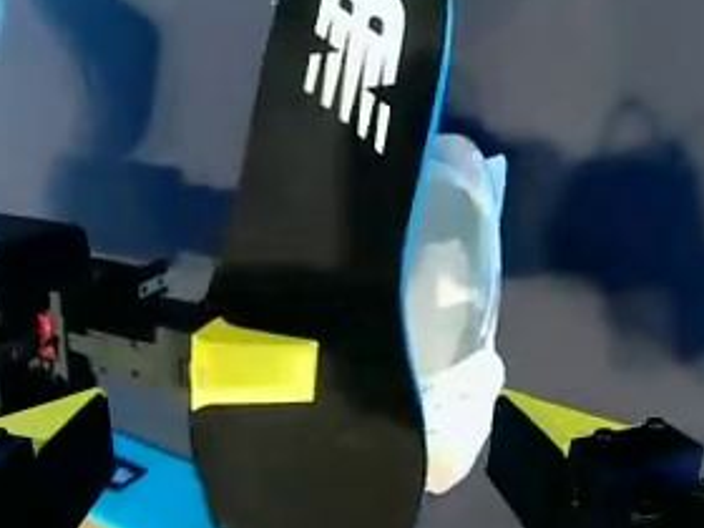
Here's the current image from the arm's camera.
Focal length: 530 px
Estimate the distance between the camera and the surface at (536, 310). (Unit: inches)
16.5 in.
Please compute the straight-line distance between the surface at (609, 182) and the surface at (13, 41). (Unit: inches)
27.2 in.
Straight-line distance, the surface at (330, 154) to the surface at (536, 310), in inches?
12.6 in.
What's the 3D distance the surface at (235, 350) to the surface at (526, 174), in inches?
12.9 in.
